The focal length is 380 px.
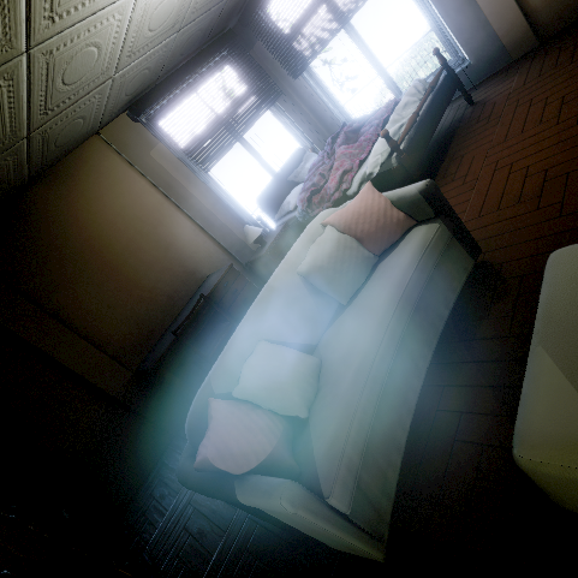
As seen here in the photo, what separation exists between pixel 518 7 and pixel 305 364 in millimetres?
4600

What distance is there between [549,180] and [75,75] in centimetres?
352

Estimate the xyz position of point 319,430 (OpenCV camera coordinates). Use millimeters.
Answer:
(135, 645, 1757)

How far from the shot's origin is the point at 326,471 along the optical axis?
157cm

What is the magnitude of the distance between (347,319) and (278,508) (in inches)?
43.6

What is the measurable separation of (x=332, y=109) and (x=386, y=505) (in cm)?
576

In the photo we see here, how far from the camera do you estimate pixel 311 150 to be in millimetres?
6079

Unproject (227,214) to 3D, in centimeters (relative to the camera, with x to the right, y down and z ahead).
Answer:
(-82, -100, 514)

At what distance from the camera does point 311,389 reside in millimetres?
1944

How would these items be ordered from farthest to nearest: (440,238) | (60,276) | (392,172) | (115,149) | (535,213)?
(115,149), (60,276), (392,172), (535,213), (440,238)

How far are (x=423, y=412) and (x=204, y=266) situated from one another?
3.45 meters

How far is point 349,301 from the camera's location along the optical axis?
2.37 m

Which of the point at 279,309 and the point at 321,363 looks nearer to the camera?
the point at 321,363

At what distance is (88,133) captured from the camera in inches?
164

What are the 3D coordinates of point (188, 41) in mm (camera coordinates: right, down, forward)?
(-1201, -2935, 4522)

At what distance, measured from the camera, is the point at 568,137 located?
268cm

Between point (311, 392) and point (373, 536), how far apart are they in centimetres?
65

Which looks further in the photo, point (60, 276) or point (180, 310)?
point (180, 310)

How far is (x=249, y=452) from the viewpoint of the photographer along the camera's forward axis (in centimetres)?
164

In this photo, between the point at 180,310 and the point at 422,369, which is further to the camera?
the point at 180,310

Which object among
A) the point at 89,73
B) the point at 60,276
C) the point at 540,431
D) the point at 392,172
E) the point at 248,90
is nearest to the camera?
the point at 540,431

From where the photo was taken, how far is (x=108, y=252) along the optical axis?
4.23 metres

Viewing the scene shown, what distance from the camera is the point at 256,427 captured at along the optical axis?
173 cm
